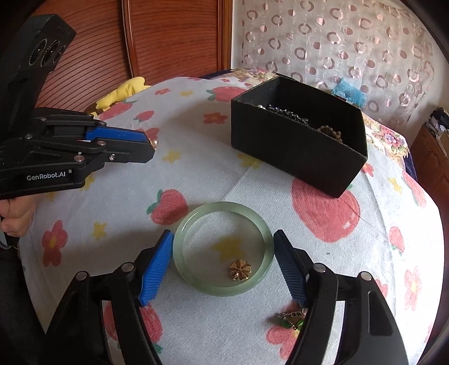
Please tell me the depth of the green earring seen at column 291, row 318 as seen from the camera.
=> 8.5 cm
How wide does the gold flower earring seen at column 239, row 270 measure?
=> 1.5 cm
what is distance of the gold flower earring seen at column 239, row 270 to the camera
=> 10.6 cm
